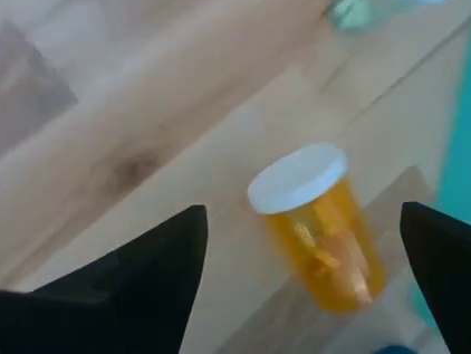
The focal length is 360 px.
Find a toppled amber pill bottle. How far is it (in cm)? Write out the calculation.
Position in the image: (319, 228)
Opposite edges: (286, 155), (362, 307)
Size in pixels = √((362 − 286)² + (307 − 155)²) = 170 px
Actual size ≈ 7.8 cm
Distance = focal length × actual size / size in pixels = 360 × 7.8 / 170 = 16.5 cm
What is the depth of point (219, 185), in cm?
17.7
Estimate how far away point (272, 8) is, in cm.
17.6
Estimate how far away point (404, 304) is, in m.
0.22
